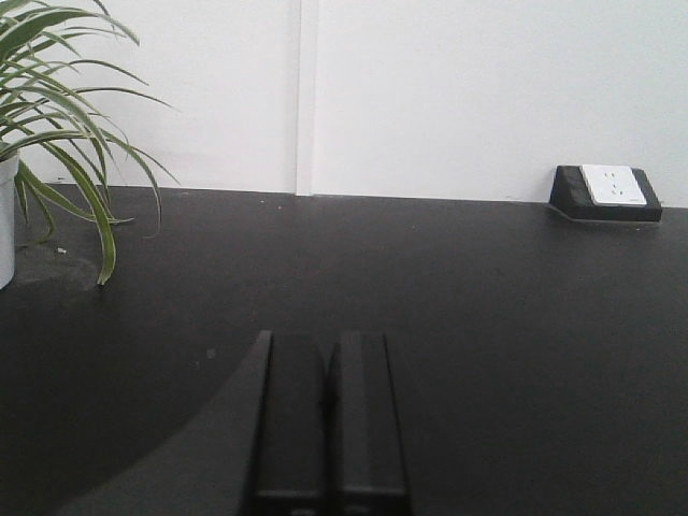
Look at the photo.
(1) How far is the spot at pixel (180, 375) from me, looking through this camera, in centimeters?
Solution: 41.0 centimeters
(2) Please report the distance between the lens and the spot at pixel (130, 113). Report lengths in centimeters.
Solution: 83.0 centimeters
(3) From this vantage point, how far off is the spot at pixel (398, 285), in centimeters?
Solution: 58.3 centimeters
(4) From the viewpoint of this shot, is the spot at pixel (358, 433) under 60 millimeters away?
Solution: no
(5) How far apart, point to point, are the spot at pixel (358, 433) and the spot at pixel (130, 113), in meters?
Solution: 0.842 meters
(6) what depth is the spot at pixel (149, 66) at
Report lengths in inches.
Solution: 31.8 inches
